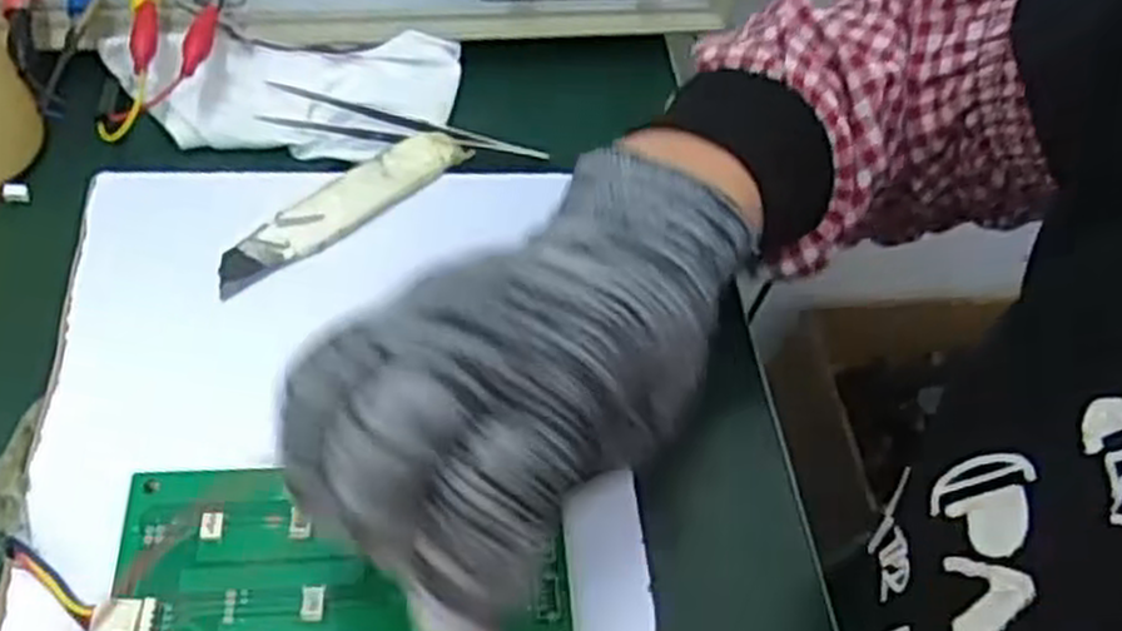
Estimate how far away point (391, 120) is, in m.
0.422
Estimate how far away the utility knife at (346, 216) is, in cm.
38.6
